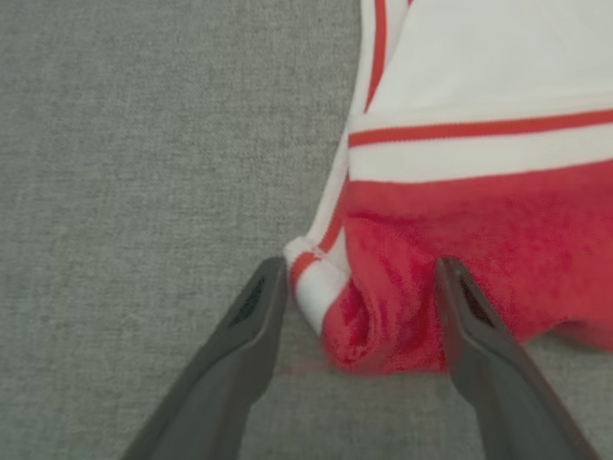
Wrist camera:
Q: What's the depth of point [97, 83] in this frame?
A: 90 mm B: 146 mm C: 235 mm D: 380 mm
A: B
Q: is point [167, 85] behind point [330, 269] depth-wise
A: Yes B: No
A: A
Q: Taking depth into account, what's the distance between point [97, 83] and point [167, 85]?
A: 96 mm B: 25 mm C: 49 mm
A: B
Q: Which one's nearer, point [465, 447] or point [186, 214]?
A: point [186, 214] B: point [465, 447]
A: B
